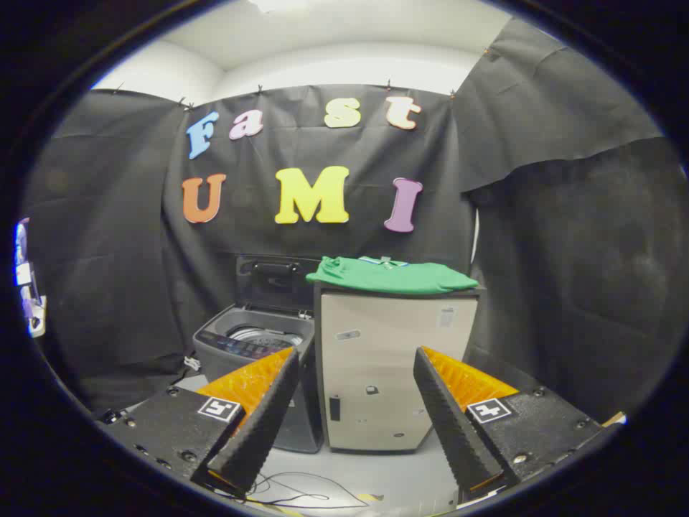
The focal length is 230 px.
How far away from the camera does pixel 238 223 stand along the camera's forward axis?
3.701ft

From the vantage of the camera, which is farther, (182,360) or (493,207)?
(182,360)

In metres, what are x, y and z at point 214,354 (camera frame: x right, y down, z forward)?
(-0.394, 0.322, 0.548)

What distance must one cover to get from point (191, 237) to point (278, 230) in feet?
1.942

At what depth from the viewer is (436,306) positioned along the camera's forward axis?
1.523 feet

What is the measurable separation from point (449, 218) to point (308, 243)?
0.694m

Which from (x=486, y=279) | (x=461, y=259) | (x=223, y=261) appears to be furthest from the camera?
(x=223, y=261)

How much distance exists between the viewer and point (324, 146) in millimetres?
1045

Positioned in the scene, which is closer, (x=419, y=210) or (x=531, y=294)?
(x=531, y=294)

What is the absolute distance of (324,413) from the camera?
1.800 ft

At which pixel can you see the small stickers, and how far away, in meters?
(348,334), 0.496 meters

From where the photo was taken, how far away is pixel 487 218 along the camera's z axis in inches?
33.18

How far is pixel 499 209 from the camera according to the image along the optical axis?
0.741 metres

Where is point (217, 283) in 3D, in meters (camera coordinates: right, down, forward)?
(-0.733, 0.165, 1.182)

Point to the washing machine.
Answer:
[233, 337]

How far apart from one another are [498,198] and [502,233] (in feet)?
0.533

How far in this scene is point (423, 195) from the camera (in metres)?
1.048

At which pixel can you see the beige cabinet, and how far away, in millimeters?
[392, 365], 497 millimeters

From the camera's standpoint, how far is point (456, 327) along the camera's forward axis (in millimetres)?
465

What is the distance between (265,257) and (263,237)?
0.343m
